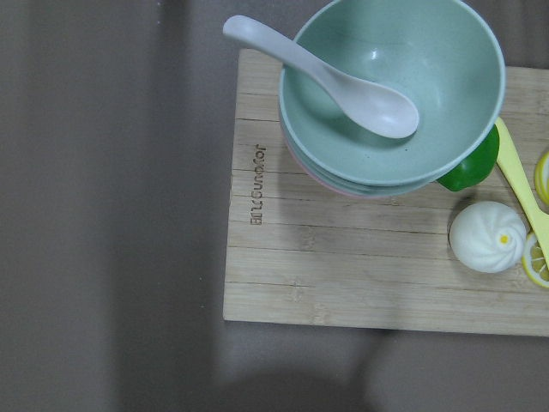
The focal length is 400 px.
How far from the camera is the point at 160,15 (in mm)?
364

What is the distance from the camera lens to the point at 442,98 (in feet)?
0.93

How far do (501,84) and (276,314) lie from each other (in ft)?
0.80

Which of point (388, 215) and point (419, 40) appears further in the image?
point (388, 215)

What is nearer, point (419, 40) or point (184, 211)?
point (419, 40)

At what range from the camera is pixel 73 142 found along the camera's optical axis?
1.184ft

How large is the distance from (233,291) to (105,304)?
0.12 meters

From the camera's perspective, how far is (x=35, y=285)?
35.7cm

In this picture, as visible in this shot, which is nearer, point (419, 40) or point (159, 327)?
point (419, 40)

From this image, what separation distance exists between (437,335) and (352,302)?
0.278ft

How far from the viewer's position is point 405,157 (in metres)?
0.28

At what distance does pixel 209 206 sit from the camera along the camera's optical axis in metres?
0.36

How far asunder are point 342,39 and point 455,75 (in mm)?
83

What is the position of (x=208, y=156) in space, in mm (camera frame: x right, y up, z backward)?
(-61, 44, -361)

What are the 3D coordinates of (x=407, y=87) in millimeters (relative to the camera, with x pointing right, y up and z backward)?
(99, 88, -298)

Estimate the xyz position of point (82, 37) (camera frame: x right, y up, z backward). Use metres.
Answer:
(-0.177, 0.154, -0.363)

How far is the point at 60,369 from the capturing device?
355 mm

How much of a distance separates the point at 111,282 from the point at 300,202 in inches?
7.28

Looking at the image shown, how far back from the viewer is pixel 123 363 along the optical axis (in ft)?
1.17

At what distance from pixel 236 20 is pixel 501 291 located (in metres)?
0.32

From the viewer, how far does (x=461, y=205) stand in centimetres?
35.6
